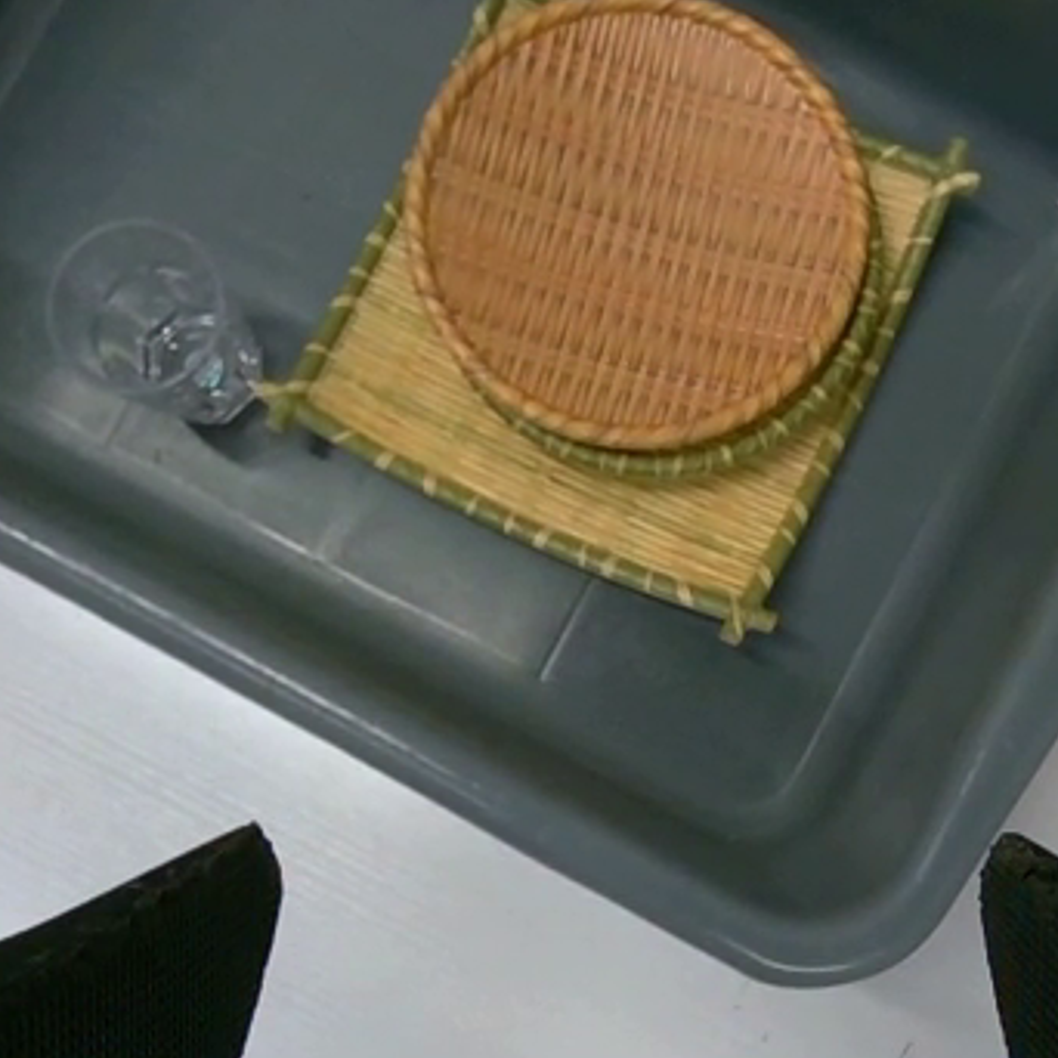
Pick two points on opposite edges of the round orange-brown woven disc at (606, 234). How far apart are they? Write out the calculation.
Physical size ≈ 17.8 cm
Opposite edges: (433, 321), (843, 116)
Size in the image = √((843 − 433)² + (321 − 116)²) = 458 px
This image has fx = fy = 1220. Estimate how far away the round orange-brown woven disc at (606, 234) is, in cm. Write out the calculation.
Distance = focal length × physical size ÷ size in the image = 1220 × 17.8 ÷ 458 = 47.4 cm
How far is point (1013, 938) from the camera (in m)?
0.135
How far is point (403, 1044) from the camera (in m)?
0.491
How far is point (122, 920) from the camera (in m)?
0.110
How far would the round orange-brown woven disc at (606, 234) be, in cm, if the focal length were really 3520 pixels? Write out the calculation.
Distance = focal length × physical size ÷ size in the image = 3520 × 17.8 ÷ 458 = 136.8 cm
